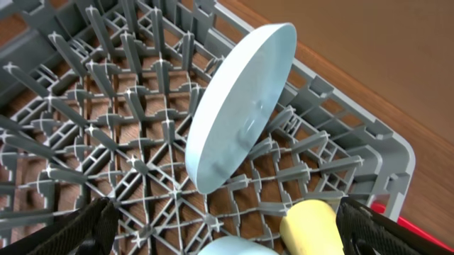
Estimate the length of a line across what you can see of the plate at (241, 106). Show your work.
Physical span ≈ 15.1 cm
Edge pixels: (196, 186), (277, 23)
Span in the image = sqrt((277 - 196)^2 + (186 - 23)^2) = 182 px
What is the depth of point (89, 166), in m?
0.29
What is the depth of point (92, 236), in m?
0.08
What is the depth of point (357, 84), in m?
0.44
